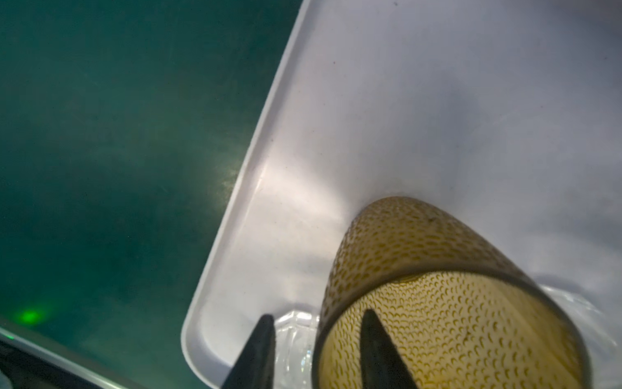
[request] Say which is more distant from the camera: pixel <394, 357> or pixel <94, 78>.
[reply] Pixel <94, 78>.
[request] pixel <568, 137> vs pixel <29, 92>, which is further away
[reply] Pixel <29, 92>.
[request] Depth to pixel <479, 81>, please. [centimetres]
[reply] Approx. 12.4 centimetres.
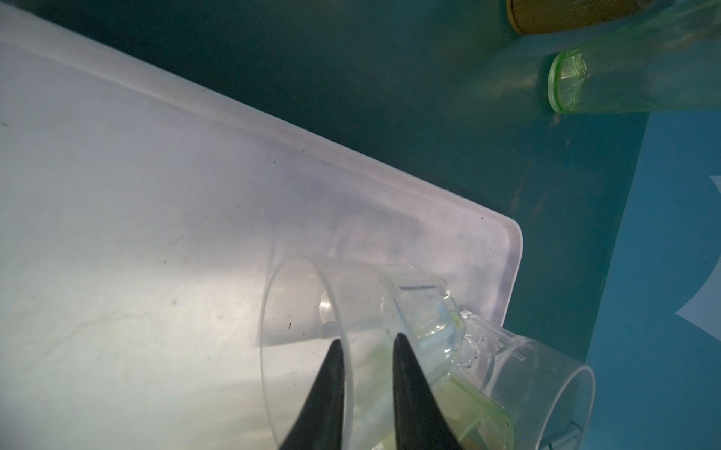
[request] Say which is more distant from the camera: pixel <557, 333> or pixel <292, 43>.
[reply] Pixel <557, 333>.
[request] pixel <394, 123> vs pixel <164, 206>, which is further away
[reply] Pixel <394, 123>.
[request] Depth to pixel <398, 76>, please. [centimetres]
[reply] Approx. 17.4 centimetres.
